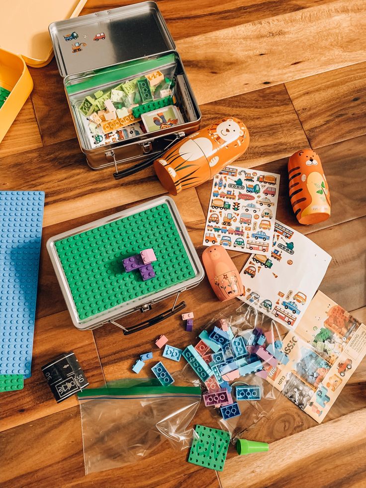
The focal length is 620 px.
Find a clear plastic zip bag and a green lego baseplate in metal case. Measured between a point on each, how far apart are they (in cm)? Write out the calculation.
Clear plastic zip bag: pixel (134, 421), depth ≈ 82.0 cm
Green lego baseplate in metal case: pixel (108, 253), depth ≈ 77.7 cm
Difference in the image plane ≈ 22.4 cm
Depth difference = 82.0 - 77.7 = 4.3 cm
Distance = sqrt(difference in the image plane^2 + depth difference^2) = sqrt(22.4^2 + 4.3^2) = 22.8 cm
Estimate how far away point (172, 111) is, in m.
0.88
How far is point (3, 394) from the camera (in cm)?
81.8
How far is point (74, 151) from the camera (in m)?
0.89
